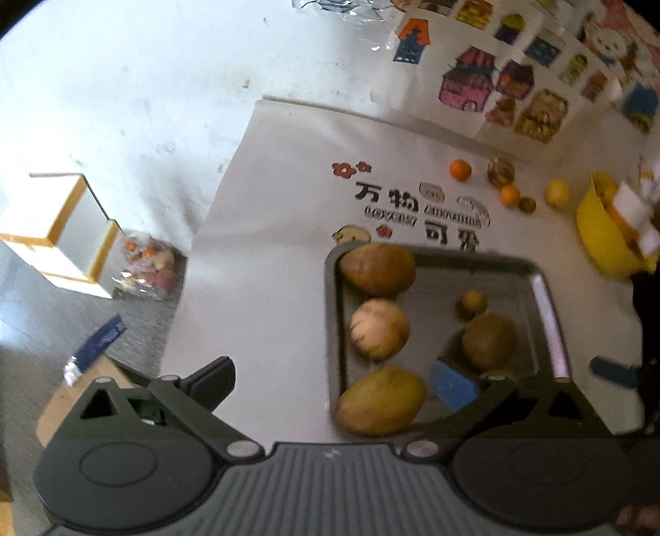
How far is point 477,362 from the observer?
0.873 ft

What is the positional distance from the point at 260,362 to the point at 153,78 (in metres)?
0.527

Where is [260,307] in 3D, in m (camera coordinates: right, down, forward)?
(-0.070, 0.020, 0.286)

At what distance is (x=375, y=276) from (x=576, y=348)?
12.69 inches

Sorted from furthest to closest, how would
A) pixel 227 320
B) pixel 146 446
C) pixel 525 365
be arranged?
1. pixel 525 365
2. pixel 227 320
3. pixel 146 446

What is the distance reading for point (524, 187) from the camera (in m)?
0.450

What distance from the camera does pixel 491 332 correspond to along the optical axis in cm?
26.2

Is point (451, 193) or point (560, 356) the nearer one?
point (560, 356)

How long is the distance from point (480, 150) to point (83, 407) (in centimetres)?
57.7

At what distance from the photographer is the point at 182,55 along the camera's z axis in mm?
350

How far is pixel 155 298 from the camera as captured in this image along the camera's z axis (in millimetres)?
890

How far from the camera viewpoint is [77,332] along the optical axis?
79.3cm

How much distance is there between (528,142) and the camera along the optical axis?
0.402 meters

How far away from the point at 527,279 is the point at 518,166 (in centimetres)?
24.8

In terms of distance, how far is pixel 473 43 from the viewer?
286mm

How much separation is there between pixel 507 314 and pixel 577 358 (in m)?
0.146

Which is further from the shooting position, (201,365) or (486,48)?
(486,48)

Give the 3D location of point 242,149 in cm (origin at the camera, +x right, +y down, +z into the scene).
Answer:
(-12.4, -18.7, 37.7)

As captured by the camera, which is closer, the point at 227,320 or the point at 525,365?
the point at 227,320

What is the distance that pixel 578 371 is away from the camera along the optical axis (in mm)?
308

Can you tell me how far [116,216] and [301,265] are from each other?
0.858m

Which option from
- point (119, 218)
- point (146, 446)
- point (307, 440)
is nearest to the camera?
point (146, 446)

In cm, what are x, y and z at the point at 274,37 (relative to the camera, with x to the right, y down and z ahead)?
(-8.5, -36.5, 33.2)
